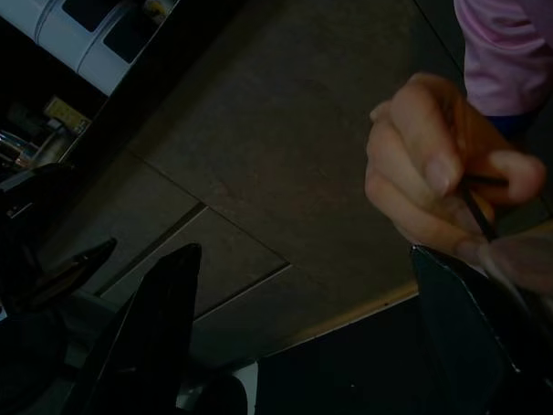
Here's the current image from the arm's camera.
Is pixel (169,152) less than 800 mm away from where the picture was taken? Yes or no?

Yes

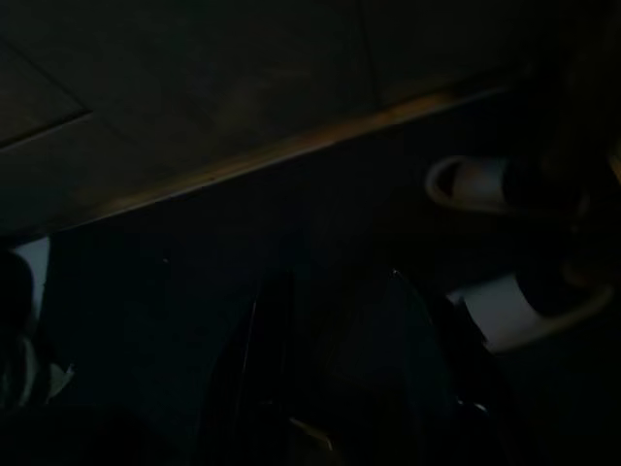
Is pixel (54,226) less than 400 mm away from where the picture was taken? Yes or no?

No

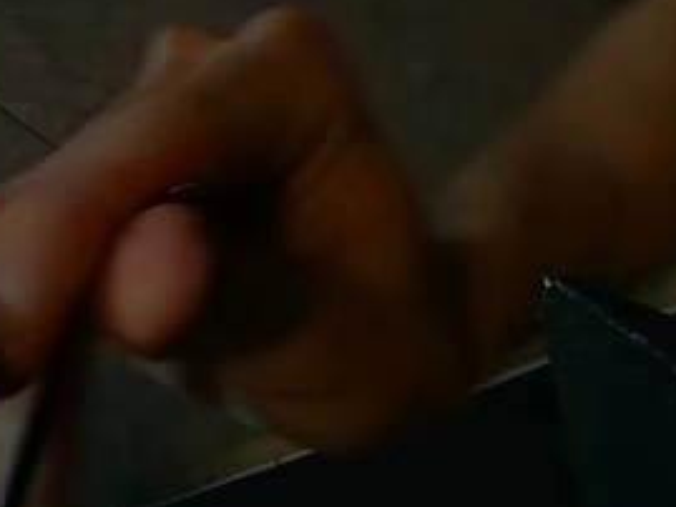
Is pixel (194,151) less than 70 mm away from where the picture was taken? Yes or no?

No

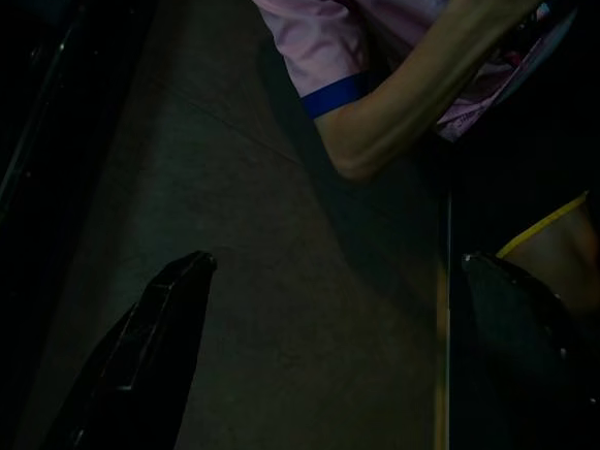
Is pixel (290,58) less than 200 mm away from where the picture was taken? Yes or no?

No

